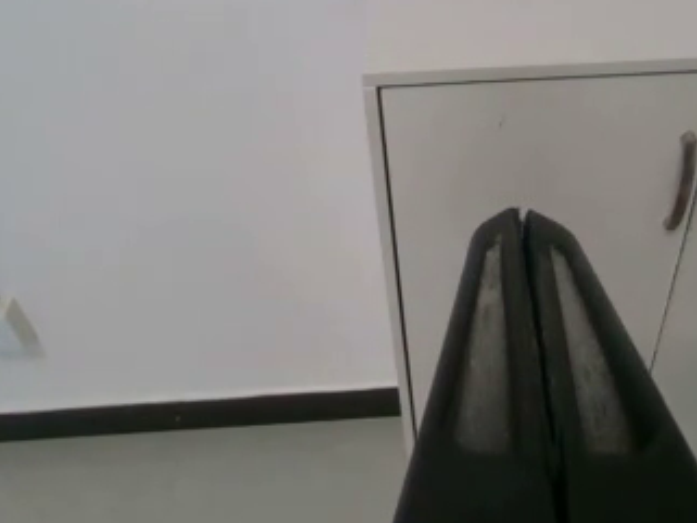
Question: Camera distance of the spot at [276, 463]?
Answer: About 1228 mm

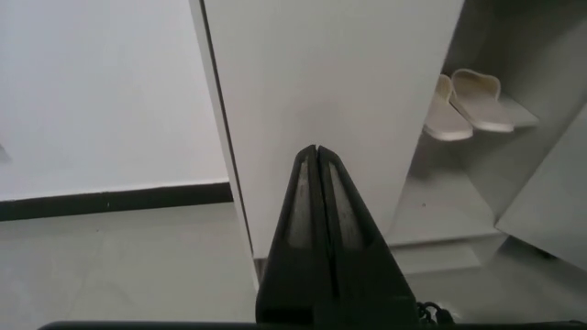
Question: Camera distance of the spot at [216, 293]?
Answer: About 684 mm

